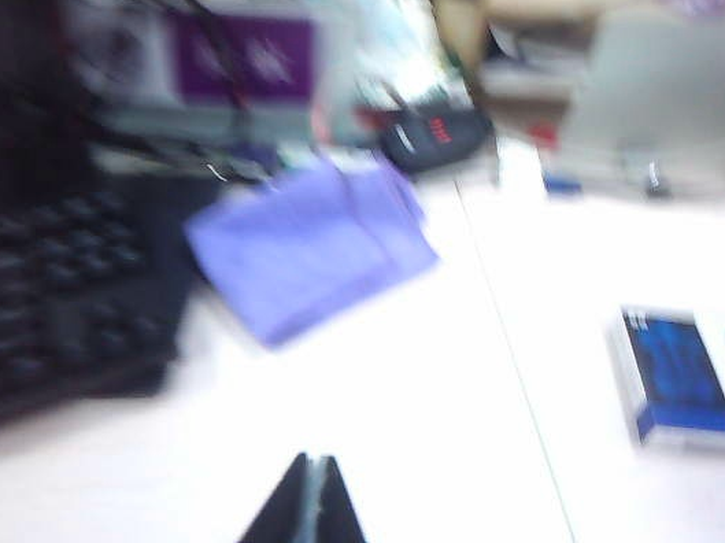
The gripper needs to line up with the keyboard @ 41,311; what side-to-side move does that take, in centimetres? Format: JSON Count right as positive.
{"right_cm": -19.2}

What's the approach-axis offset to the rag @ 310,243 from the fingertips, in centimetres? Format: JSON
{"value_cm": 33.5}

Align with the rag @ 310,243: left or right? Format: JSON
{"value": "left"}

How far is it, along the gripper's heading, from the fingertips to the keyboard @ 41,311, in centimetres? Format: JSON
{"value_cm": 23.1}

